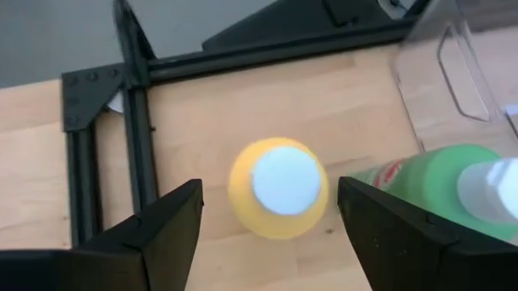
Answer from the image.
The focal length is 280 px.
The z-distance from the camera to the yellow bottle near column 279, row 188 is 10 cm.
